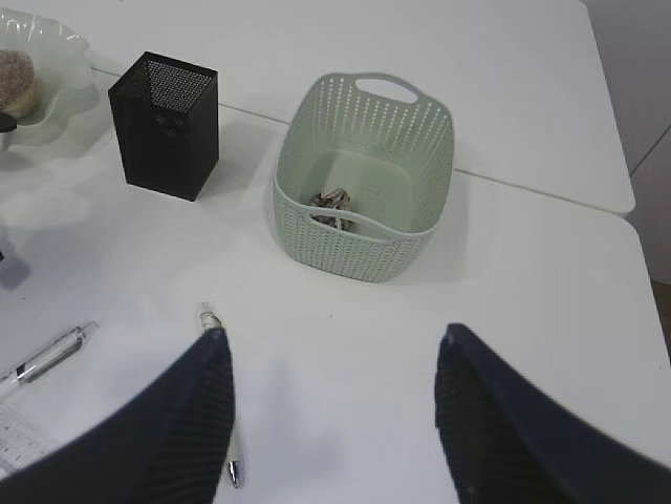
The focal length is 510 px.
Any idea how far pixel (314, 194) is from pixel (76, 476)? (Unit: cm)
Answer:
A string stretched from pixel (314, 194) to pixel (76, 476) would measure 48.9 cm.
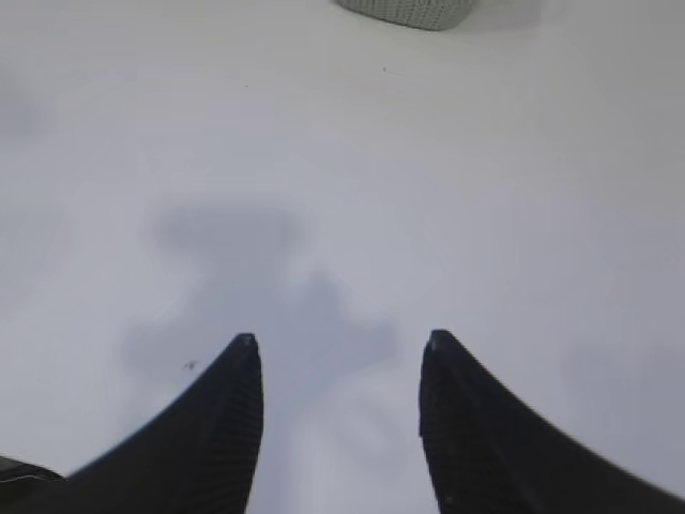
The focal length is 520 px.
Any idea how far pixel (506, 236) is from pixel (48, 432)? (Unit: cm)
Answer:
A string stretched from pixel (506, 236) to pixel (48, 432) would measure 30.8 cm.
